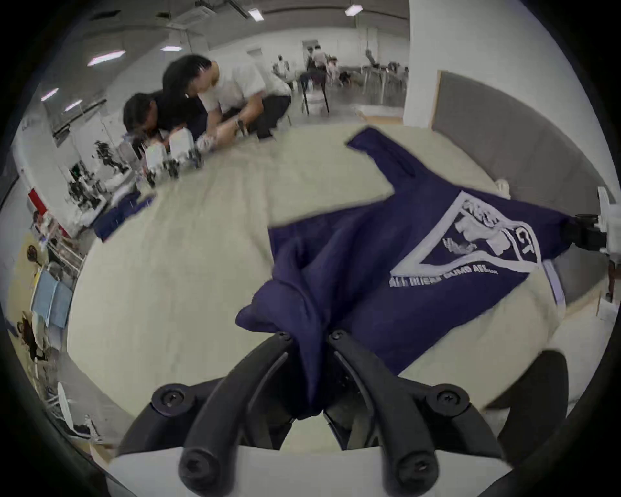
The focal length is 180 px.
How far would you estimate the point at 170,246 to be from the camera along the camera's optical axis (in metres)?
0.40

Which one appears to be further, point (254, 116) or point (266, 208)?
point (254, 116)

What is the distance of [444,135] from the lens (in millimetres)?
690

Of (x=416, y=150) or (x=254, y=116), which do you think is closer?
(x=416, y=150)

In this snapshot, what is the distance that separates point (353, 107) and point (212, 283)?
11.557 ft

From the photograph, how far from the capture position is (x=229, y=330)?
0.28 m

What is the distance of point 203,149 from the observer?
697mm

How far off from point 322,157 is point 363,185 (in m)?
0.19

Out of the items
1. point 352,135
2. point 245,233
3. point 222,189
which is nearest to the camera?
point 245,233

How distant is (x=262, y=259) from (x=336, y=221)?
16.8 cm

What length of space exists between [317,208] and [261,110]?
81.4cm

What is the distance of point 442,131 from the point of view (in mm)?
693

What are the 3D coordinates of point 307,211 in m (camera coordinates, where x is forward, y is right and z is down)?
(0.413, -0.007, -0.087)

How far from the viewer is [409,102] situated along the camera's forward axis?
96.9 centimetres

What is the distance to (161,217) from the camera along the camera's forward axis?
1.579 feet

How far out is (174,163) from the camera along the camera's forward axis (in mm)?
626

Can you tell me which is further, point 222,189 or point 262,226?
point 222,189

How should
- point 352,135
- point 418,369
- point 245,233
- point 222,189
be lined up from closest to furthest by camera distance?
point 418,369 < point 245,233 < point 222,189 < point 352,135

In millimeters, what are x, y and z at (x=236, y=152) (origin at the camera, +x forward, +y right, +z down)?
(667, -314, -409)

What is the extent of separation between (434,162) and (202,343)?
2.727ft

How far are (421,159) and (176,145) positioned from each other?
0.98 meters

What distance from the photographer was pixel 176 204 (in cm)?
50.6

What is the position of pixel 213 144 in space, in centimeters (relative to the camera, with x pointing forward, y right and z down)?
(69.8, -45.7, -49.3)
